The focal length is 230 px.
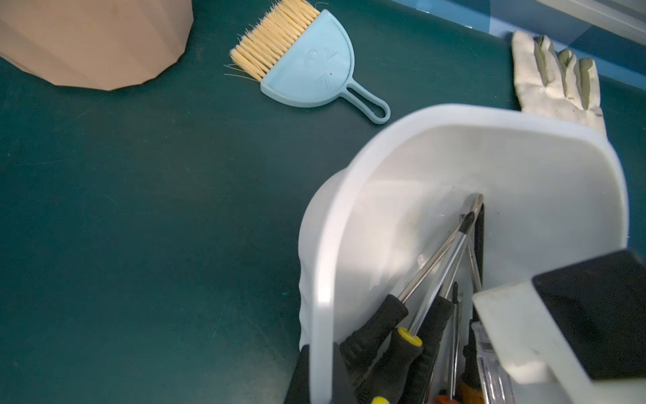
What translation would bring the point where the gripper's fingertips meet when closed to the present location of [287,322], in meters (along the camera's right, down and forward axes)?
(-0.025, 0.029, 0.076)

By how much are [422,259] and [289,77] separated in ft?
0.610

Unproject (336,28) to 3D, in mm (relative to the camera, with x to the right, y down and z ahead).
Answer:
(17, -175, 231)

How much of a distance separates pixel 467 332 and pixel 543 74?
0.993 feet

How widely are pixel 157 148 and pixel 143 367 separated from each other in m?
0.147

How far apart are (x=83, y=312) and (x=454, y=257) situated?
250 millimetres

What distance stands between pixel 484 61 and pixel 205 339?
39.3cm

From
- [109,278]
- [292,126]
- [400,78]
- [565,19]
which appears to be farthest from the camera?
[565,19]

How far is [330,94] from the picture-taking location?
8.48 inches

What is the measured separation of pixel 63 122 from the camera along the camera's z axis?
171 millimetres

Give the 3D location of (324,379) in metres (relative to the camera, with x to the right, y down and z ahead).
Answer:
(0.001, 0.047, 0.068)

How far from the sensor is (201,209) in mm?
177

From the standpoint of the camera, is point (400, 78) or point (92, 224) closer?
point (92, 224)

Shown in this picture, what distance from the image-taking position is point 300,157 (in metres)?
0.202

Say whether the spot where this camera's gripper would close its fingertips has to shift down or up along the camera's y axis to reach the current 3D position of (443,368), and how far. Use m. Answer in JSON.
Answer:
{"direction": "down", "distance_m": 0.046}

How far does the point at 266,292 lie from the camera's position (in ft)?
0.568

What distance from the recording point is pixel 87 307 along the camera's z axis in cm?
15.1

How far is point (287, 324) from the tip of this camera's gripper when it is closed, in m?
0.086

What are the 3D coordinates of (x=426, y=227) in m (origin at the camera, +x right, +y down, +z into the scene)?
(0.073, 0.011, 0.156)

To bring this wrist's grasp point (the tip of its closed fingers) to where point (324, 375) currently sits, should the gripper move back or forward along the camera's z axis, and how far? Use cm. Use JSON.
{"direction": "back", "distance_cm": 2.7}

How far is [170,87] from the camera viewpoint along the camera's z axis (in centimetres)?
19.2

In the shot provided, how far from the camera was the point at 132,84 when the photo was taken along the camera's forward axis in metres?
0.182

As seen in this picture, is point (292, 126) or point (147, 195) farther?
point (292, 126)

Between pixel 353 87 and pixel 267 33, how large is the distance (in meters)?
0.094

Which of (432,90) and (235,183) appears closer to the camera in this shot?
(235,183)

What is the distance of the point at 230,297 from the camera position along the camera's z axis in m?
0.168

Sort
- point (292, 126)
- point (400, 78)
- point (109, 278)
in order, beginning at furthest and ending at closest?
point (400, 78), point (292, 126), point (109, 278)
